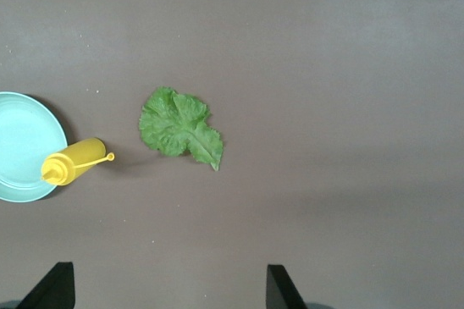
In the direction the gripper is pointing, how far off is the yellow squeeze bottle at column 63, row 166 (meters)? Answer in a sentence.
The gripper's remaining advance to be level with the yellow squeeze bottle at column 63, row 166 is 0.282 m.
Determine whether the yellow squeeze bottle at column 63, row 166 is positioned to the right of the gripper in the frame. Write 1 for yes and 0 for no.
0
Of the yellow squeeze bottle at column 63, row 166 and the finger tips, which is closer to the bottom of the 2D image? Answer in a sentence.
The finger tips are nearer the bottom of the 2D image than the yellow squeeze bottle at column 63, row 166.
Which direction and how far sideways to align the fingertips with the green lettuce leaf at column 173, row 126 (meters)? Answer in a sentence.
Measured sideways from the fingers, the position of the green lettuce leaf at column 173, row 126 is 0.023 m left.
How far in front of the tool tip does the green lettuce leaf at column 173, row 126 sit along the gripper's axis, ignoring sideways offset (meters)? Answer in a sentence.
Projected onto the approach axis, the distance from the fingertips to the green lettuce leaf at column 173, row 126 comes to 0.409 m.
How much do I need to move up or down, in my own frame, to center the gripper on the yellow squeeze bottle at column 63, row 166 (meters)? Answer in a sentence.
The up/down offset of the yellow squeeze bottle at column 63, row 166 from the tool axis, in the gripper's frame, is 0.009 m up.
